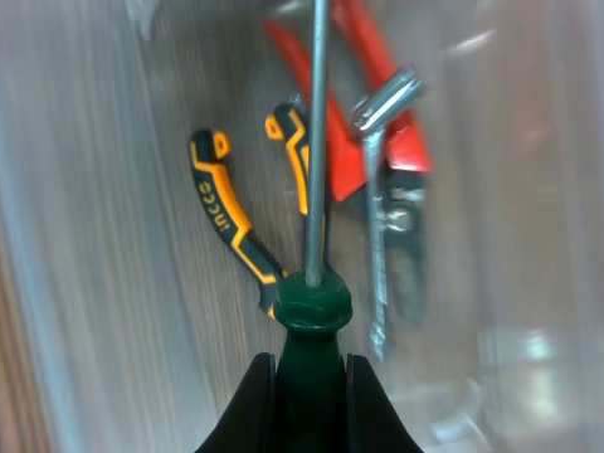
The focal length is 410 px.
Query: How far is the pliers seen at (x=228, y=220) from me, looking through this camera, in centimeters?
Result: Close to 19.7cm.
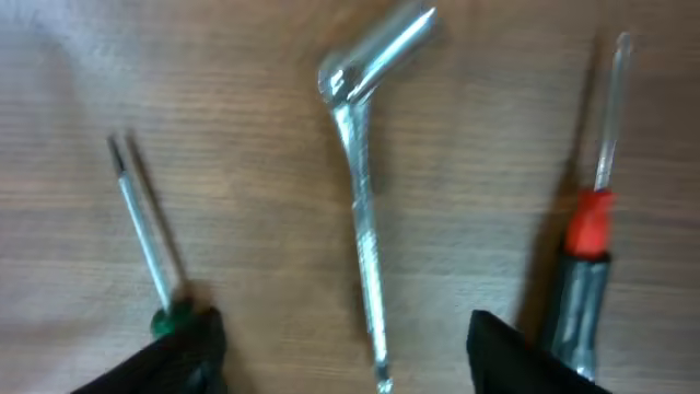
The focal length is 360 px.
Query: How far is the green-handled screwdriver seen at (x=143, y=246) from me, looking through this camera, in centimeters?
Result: Close to 12.7cm.
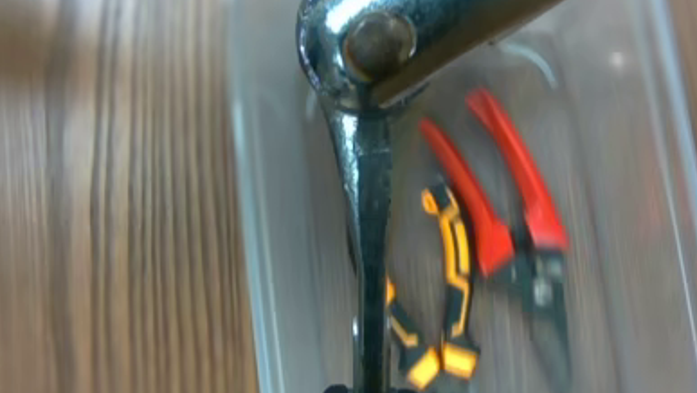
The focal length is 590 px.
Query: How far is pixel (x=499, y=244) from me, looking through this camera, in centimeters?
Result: Close to 31.1cm.
